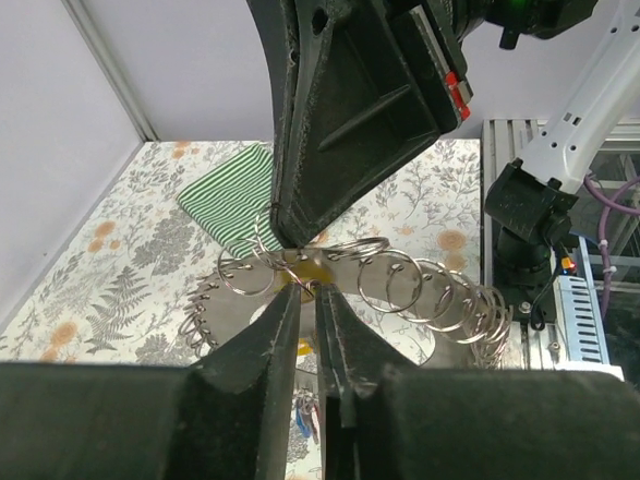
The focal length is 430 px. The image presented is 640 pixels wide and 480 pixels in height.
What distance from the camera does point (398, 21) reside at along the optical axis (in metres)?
0.161

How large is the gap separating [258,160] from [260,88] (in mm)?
156

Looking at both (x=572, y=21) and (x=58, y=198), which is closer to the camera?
(x=572, y=21)

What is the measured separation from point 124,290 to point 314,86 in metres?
0.615

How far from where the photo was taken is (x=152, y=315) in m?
0.623

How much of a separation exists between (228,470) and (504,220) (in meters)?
0.493

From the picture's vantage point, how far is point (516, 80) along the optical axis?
0.714 m

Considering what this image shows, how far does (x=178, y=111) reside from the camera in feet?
3.032

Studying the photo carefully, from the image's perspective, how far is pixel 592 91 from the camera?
41.9cm

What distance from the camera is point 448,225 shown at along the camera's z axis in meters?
0.635

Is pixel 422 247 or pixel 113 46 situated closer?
pixel 422 247

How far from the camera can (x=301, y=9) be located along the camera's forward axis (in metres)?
0.157

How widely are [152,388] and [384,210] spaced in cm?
65.9

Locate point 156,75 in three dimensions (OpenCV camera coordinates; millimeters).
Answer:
(-338, -340, 867)

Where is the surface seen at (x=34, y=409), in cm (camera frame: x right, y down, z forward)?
(-2.1, 1.3, 3.1)

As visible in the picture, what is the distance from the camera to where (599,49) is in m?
0.416

